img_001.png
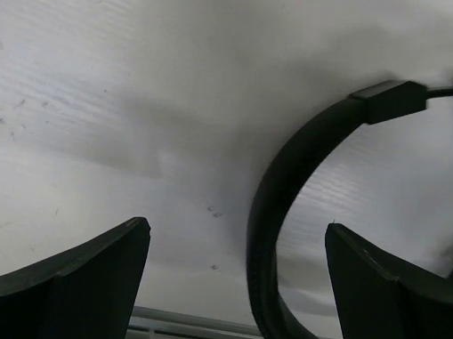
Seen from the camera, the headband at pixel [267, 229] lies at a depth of 0.151 m.
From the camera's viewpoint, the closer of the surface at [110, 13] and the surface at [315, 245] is the surface at [110, 13].
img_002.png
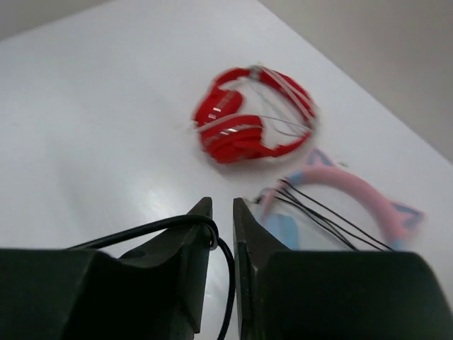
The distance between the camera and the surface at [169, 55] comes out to 0.525 m.
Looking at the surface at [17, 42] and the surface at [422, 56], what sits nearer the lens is the surface at [422, 56].
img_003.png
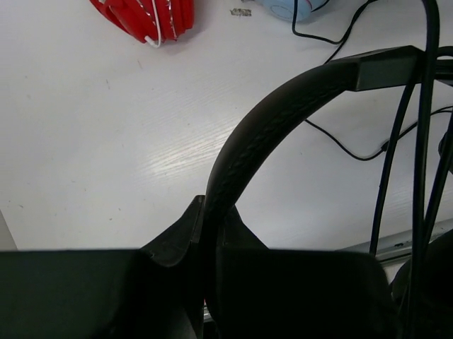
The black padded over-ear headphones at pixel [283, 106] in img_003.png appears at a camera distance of 0.096 m.
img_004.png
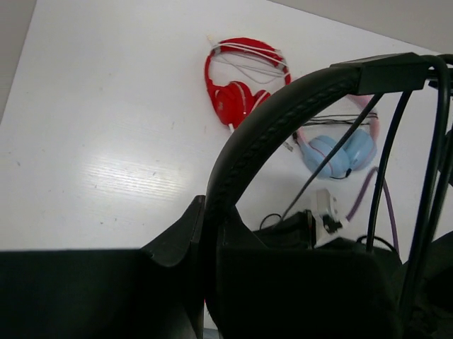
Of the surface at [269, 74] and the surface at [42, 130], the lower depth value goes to the surface at [42, 130].
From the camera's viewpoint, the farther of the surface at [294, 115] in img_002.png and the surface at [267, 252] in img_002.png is the surface at [294, 115] in img_002.png.
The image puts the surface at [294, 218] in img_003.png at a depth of 0.431 m.
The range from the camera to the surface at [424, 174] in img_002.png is 0.424 m.
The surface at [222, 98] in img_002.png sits 0.382 m from the camera.
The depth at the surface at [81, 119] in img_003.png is 0.468 m.
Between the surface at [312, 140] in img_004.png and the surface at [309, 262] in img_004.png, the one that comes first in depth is the surface at [309, 262] in img_004.png.
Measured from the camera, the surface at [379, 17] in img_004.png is 0.598 m away.
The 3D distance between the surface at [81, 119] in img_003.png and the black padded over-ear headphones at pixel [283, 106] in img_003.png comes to 0.463 m.
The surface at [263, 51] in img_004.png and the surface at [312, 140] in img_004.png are 0.206 m apart.
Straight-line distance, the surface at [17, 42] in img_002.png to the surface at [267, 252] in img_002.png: 0.674 m.
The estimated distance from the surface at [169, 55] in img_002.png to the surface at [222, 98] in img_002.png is 0.213 m.
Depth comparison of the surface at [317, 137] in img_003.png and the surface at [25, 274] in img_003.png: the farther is the surface at [317, 137] in img_003.png.
